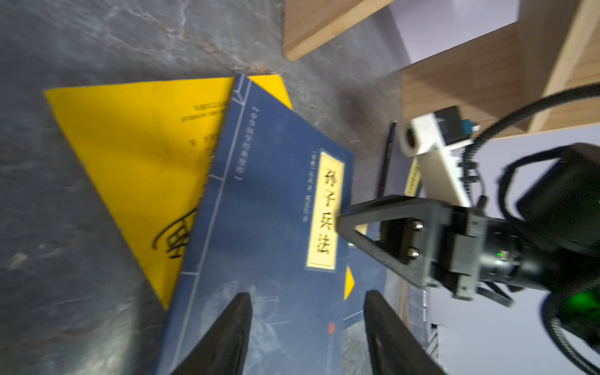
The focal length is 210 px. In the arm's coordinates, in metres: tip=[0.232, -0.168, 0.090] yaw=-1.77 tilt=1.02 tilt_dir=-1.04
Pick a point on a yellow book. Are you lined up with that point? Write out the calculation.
Yellow book: at (140, 130)
Where the gripper would land if lowered straight down: (238, 285)
Gap right in the picture ≈ -0.050 m
Gap up in the picture ≈ 0.077 m
Picture right, in the arm's axes = (cos(yaw), sin(yaw)) = (cos(-1.77), sin(-1.77)) = (-0.198, -0.980)
Picture up, in the arm's axes = (-sin(yaw), cos(yaw)) = (0.980, -0.198)
Move = gap right × picture right + gap up × picture up = -0.050 × (-0.198, -0.980) + 0.077 × (0.980, -0.198) = (0.085, 0.034) m
Target = tip + move = (0.232, -0.168) + (0.085, 0.034) = (0.317, -0.134) m
Distance to move = √(0.085² + 0.034²) = 0.092 m
Lined up (within 0.02 m)? 0.092 ≥ 0.02, so no
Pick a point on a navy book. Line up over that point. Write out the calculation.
Navy book: at (267, 247)
Where the gripper would land if lowered straight down: (238, 285)
Gap right in the picture ≈ 0.019 m
Gap up in the picture ≈ 0.018 m
Picture right, in the arm's axes = (cos(yaw), sin(yaw)) = (cos(-1.77), sin(-1.77)) = (-0.198, -0.980)
Picture up, in the arm's axes = (-sin(yaw), cos(yaw)) = (0.980, -0.198)
Move = gap right × picture right + gap up × picture up = 0.019 × (-0.198, -0.980) + 0.018 × (0.980, -0.198) = (0.014, -0.022) m
Target = tip + move = (0.232, -0.168) + (0.014, -0.022) = (0.246, -0.190) m
Distance to move = √(0.014² + (-0.022)²) = 0.026 m
Lined up already (within 0.02 m)? 0.026 ≥ 0.02, so no
